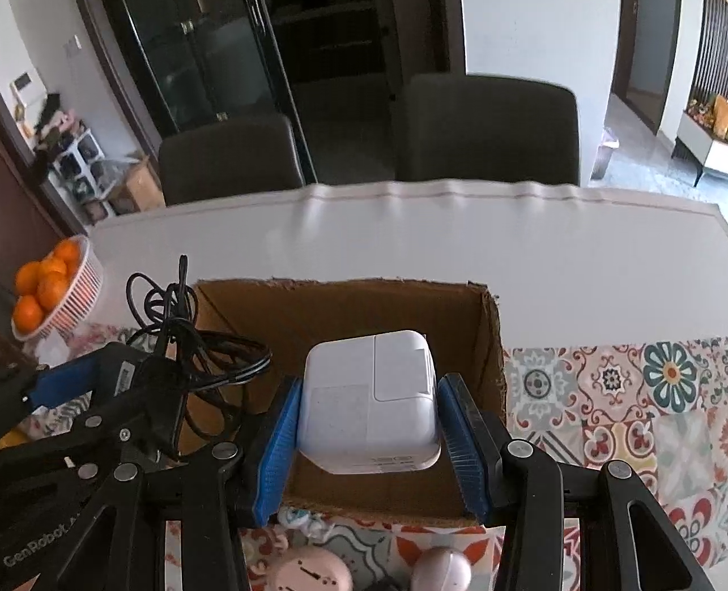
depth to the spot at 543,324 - 36cm
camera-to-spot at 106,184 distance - 141cm
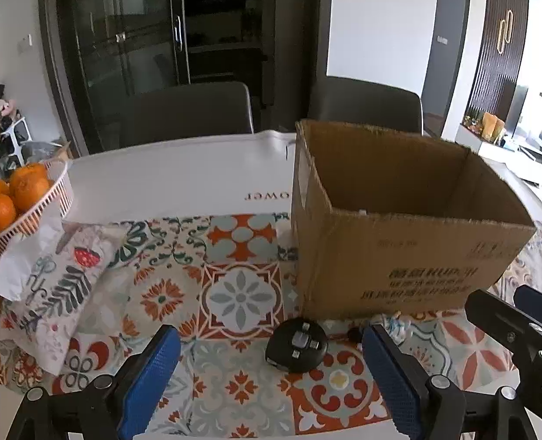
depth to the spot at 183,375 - 22cm
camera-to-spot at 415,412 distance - 5cm
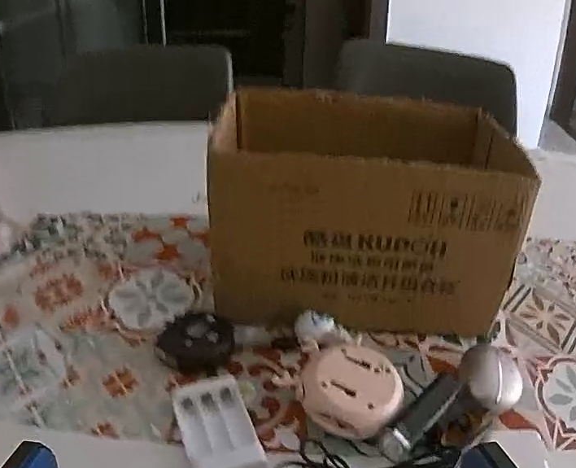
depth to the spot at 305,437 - 31cm
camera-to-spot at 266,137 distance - 46cm
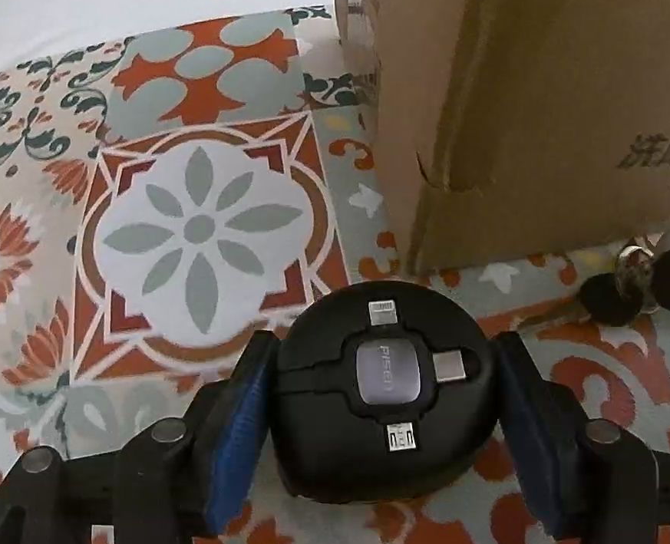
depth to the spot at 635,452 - 7cm
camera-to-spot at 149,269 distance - 15cm
